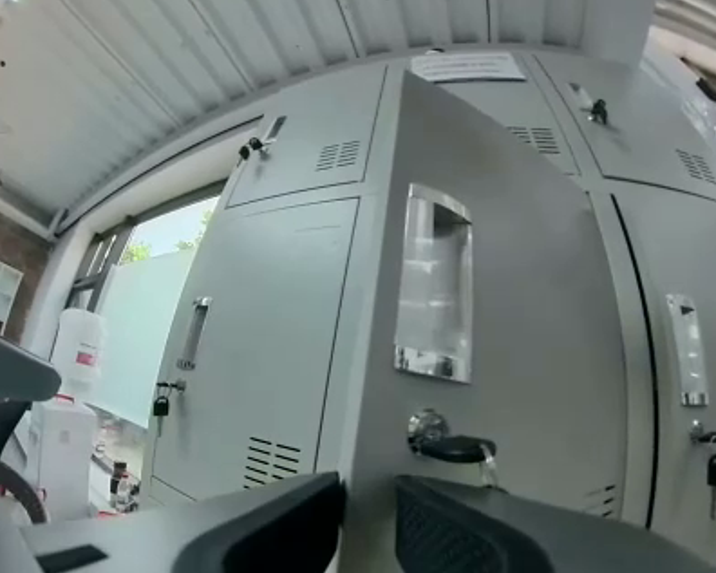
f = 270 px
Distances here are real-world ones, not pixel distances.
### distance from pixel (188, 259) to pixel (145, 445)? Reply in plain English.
The actual distance between pixel (188, 259) and pixel (145, 445) is close to 178.2cm.

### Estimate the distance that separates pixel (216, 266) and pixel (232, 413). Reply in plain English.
Measured point to point, pixel (216, 266) and pixel (232, 413) are 23.2cm apart.

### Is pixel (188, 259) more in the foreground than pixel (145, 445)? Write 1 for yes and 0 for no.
0

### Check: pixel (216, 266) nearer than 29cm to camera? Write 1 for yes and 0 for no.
0

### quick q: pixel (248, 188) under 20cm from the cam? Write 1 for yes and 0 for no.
0

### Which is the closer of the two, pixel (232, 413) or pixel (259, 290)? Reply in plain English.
The nearer to the camera, of pixel (232, 413) and pixel (259, 290), is pixel (232, 413).

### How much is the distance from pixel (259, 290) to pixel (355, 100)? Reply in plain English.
Pixel (355, 100) lies at a distance from pixel (259, 290) of about 42.9cm.

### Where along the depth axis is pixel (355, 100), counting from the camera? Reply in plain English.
Pixel (355, 100) sits 51.4cm from the camera.

